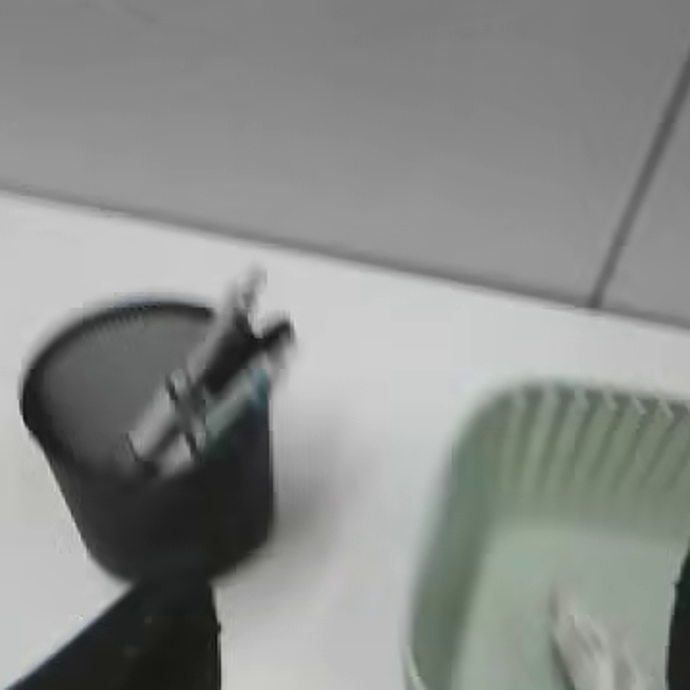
Are my finger tips less than 5in off from the sage-green basket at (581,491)? Reply YES or NO.
Answer:
NO.
